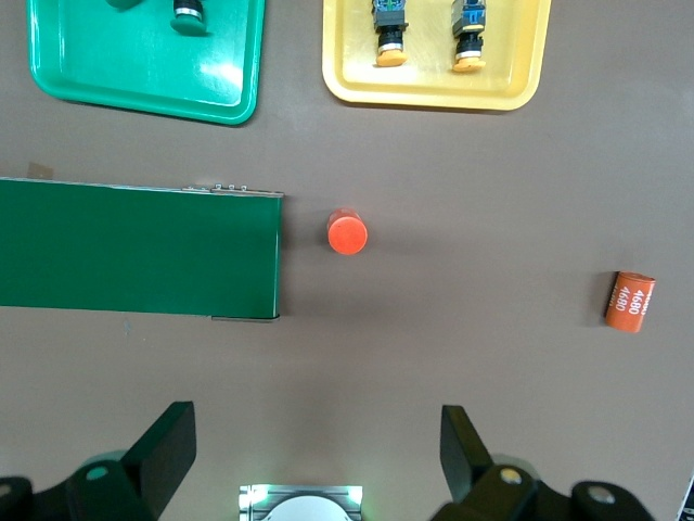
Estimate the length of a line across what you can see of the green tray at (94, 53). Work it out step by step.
True size ≈ 25.5 cm
Edges: (29, 62), (258, 62)
Size in pixels = 258 - 29 = 229 px
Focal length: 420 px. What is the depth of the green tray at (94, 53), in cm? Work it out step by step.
Distance = focal length × true size / size in pixels = 420 × 25.5 / 229 = 46.8 cm
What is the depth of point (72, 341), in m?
0.581
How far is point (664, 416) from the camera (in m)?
0.682
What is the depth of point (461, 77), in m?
0.528
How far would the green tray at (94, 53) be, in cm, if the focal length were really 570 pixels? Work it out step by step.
Distance = focal length × true size / size in pixels = 570 × 25.5 / 229 = 63.5 cm
